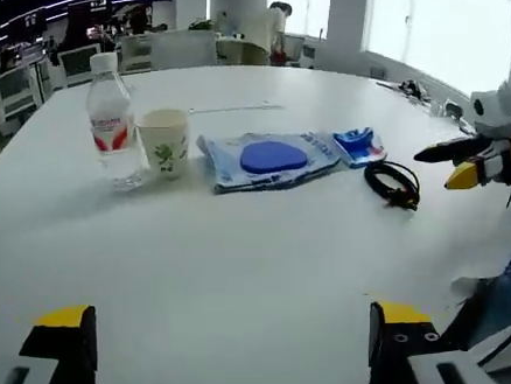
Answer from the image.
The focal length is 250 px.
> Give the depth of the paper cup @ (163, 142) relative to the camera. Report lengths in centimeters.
28.9 centimeters.
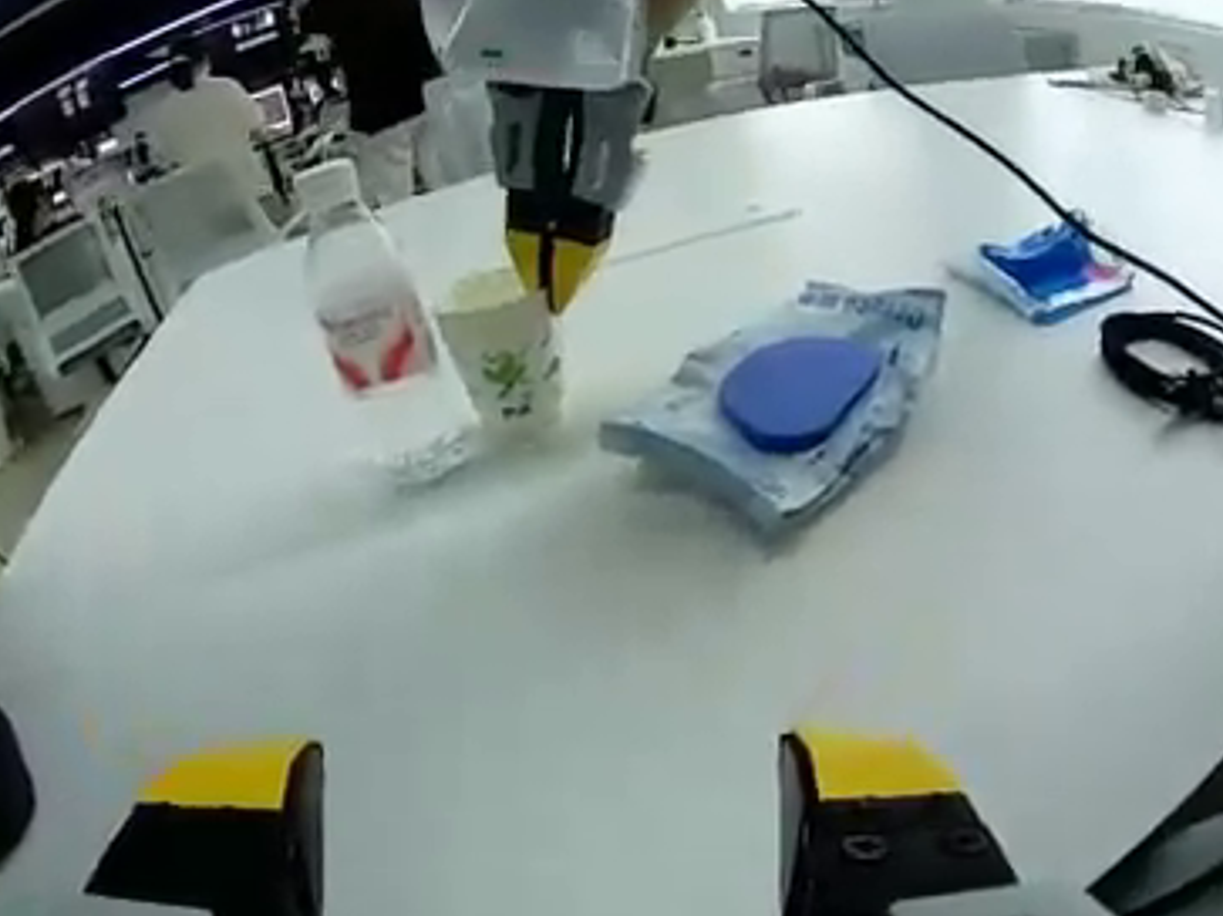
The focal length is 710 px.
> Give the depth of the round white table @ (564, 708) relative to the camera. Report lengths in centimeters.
24.3 centimeters.
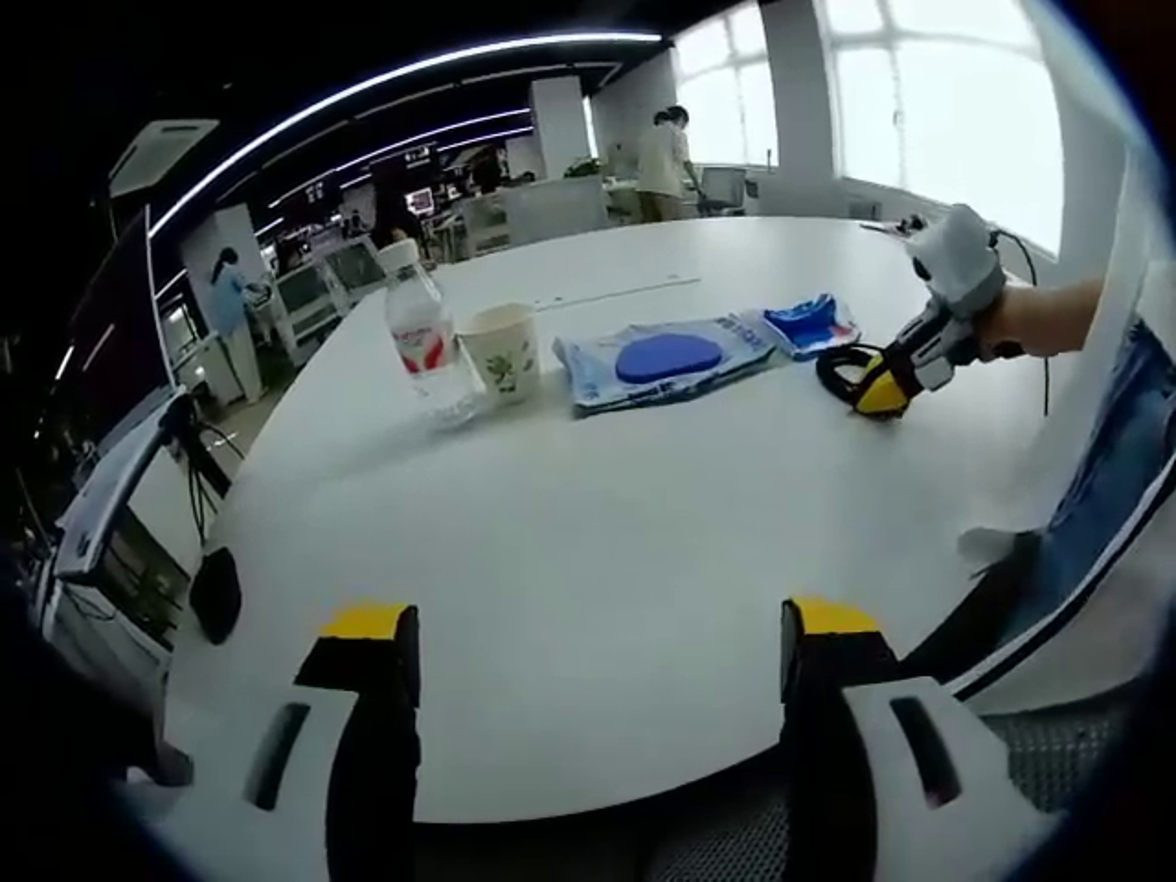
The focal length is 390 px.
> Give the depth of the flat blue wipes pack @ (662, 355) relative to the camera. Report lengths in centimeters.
37.7 centimeters.
